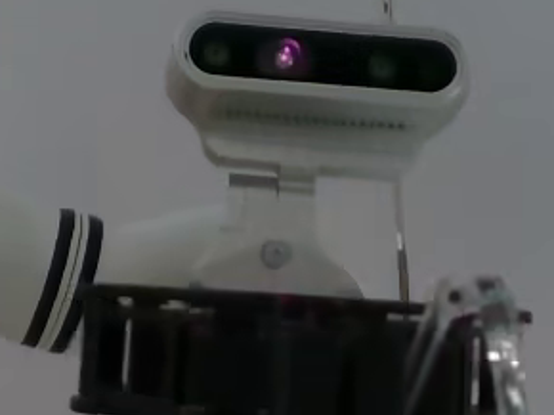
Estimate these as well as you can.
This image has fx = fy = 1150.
At what distance from the camera does the spot at pixel (432,251) appear? Tell me briefly.
Answer: The depth is 29 inches.
I'm checking: the spot at pixel (69,113) further than 40 inches from the camera?
Answer: no
Can you estimate how far the spot at pixel (432,251) is from the spot at pixel (33,54)? Tell me briefly.
Answer: I'd say 11 inches.
What's the straight distance from the spot at pixel (467,153) over to the spot at pixel (69,113)? Tell me briefly.
Answer: Close to 10 inches.
